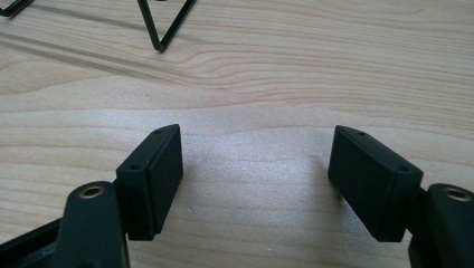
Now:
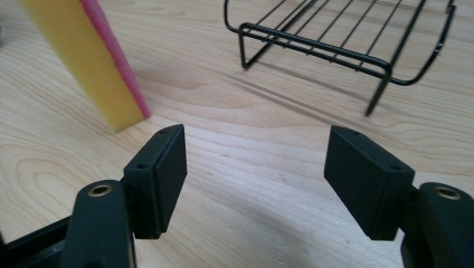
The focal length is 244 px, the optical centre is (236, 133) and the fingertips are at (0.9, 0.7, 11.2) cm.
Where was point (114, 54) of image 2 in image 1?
out of view
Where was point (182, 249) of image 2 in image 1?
out of view
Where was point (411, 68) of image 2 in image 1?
out of view
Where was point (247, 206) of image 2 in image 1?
out of view
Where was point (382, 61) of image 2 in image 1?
out of view
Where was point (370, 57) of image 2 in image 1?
out of view
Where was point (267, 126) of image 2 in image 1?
[26, 90]
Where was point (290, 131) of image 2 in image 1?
[57, 91]
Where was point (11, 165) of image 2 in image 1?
out of view
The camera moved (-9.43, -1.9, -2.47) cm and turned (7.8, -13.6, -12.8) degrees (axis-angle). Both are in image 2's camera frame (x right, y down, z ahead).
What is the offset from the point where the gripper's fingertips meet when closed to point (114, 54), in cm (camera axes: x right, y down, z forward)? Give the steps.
Match in image 1: out of view, so can't triangulate
Estimated depth ≈ 14.5 cm
Right of the camera = (x − centre x) × depth / focal length = (114 − 236) × 14.5 / 244 = -7.2 cm
Down from the camera = (y − centre y) × depth / focal length = (54 − 133) × 14.5 / 244 = -4.7 cm
Offset = (right, down, depth) − fingertips = (-7.2, -4.7, 14.5) − (0.9, 0.7, 11.2) = (-8.1, -5.4, 3.3) cm
Would the fingertips close on that exact spot? no
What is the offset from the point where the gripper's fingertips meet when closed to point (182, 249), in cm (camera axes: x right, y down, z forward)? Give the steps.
Match in image 1: out of view, so can't triangulate
Estimated depth ≈ 13.1 cm
Right of the camera = (x − centre x) × depth / focal length = (182 − 236) × 13.1 / 244 = -2.9 cm
Down from the camera = (y − centre y) × depth / focal length = (249 − 133) × 13.1 / 244 = 6.2 cm
Offset = (right, down, depth) − fingertips = (-2.9, 6.2, 13.1) − (0.9, 0.7, 11.2) = (-3.8, 5.5, 1.9) cm
Would the fingertips close on that exact spot? no
